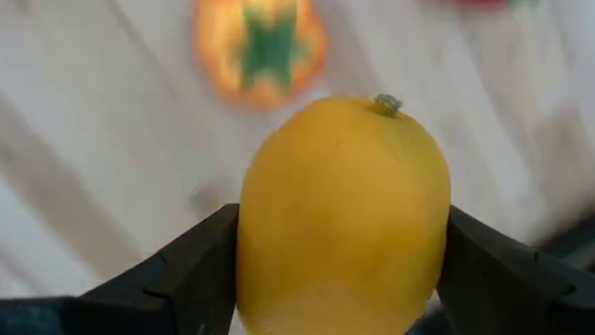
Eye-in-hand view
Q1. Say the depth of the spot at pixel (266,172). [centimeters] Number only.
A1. 9.1

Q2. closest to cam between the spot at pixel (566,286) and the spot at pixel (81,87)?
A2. spot at pixel (566,286)

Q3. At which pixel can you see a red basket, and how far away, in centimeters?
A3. no red basket in this image

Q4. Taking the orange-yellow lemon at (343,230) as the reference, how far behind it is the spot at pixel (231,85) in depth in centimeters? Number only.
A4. 13.1

